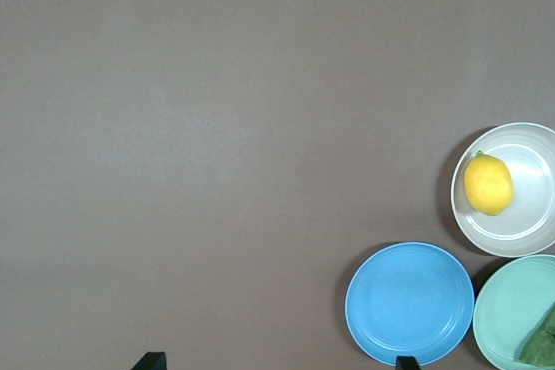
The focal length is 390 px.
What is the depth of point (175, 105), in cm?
56.9
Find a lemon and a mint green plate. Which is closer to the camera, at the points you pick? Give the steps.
Lemon: at (488, 184), depth ≈ 52.4 cm
Mint green plate: at (515, 299), depth ≈ 60.6 cm
Depths: 52.4 < 60.6
Closer: lemon
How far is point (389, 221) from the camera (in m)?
0.60
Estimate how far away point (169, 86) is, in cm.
56.6
